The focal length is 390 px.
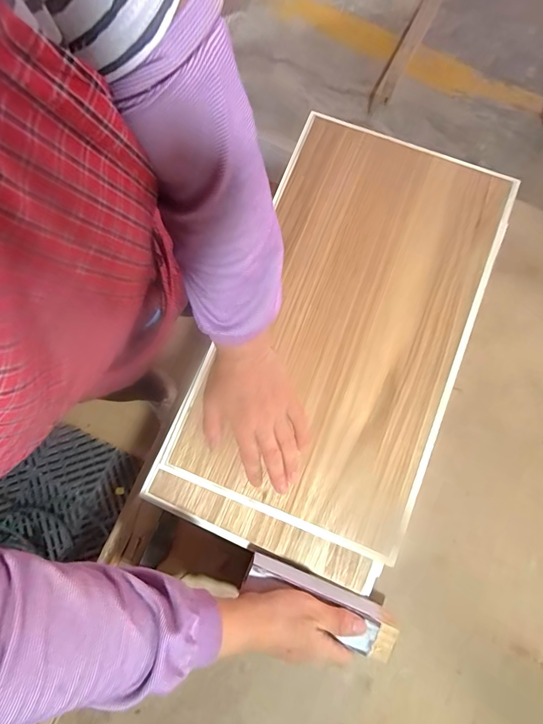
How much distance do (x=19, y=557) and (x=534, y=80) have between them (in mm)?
2016

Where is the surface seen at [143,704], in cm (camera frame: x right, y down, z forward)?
(-14.0, 37.6, 42.9)

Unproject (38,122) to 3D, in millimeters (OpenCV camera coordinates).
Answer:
(-84, -87, 142)

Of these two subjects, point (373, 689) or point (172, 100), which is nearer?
point (172, 100)

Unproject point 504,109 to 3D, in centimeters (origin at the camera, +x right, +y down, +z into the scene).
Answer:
(83.6, -90.4, 140.4)

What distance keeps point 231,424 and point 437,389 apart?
0.763 feet

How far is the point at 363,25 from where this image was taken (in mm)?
1541

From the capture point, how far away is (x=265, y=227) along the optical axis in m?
0.280

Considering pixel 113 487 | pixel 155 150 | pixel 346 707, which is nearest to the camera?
pixel 155 150

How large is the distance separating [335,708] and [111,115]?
0.554 metres

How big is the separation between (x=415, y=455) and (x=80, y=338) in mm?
359

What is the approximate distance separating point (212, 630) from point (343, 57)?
169.7 cm

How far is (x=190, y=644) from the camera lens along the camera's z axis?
0.993ft

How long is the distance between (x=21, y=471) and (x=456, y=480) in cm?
124.2

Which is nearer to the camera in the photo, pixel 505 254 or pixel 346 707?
pixel 346 707

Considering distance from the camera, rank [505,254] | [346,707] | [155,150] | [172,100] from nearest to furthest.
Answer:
[172,100]
[155,150]
[346,707]
[505,254]

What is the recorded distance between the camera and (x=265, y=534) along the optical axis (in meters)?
0.431

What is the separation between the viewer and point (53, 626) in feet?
0.875

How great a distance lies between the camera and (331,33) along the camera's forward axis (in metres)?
1.556

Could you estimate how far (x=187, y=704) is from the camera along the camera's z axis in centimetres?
42.8

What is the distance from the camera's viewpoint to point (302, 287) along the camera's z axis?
1.527ft

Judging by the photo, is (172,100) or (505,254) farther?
(505,254)

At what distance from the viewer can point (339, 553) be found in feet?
1.406
